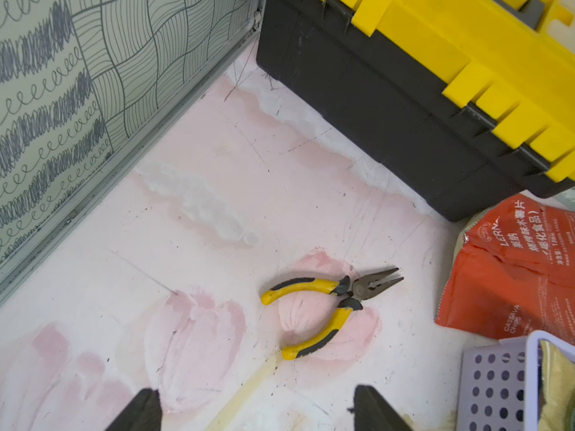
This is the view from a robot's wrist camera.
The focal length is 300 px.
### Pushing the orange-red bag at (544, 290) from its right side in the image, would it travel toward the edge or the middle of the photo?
the middle

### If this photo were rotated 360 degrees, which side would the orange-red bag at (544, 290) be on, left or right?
right

